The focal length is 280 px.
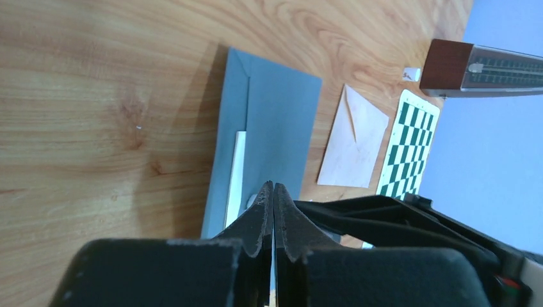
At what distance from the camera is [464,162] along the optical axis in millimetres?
756

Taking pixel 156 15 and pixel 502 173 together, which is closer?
pixel 156 15

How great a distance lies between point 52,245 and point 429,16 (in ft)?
1.84

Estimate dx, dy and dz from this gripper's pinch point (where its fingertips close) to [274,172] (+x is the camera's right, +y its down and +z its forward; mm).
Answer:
(0, -3, 91)

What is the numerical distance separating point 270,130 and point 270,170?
0.118ft

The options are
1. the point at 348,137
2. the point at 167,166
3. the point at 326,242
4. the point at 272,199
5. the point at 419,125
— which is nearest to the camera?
the point at 326,242

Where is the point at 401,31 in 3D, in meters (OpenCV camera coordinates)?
(0.173, -0.174, 0.380)

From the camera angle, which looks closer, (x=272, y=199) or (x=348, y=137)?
(x=272, y=199)

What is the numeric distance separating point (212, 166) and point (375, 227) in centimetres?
11.1

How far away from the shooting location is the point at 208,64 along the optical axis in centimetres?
16.6

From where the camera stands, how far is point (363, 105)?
1.113ft

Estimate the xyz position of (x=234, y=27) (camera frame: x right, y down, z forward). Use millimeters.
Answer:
(-27, -81, 173)

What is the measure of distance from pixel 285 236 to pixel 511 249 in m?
0.13

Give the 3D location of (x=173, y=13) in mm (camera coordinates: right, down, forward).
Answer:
(-54, -74, 143)

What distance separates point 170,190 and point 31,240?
0.218 feet

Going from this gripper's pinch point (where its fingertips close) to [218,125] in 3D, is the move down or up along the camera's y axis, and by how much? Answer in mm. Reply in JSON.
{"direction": "up", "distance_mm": 38}

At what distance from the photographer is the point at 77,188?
0.13 metres

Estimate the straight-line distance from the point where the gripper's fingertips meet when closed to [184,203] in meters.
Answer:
0.07

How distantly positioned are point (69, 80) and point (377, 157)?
39.9 cm

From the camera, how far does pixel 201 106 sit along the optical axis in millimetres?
170

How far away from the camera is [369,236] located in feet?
0.54

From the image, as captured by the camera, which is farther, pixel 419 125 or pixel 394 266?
pixel 419 125

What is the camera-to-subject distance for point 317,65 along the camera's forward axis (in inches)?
9.83

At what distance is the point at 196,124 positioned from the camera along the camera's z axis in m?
0.17

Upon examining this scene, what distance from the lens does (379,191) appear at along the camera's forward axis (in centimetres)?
48.5

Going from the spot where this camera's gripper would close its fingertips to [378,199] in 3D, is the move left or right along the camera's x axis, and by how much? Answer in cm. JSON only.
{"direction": "right", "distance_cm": 7.8}

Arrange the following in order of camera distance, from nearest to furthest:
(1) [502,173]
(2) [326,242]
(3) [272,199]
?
(2) [326,242]
(3) [272,199]
(1) [502,173]
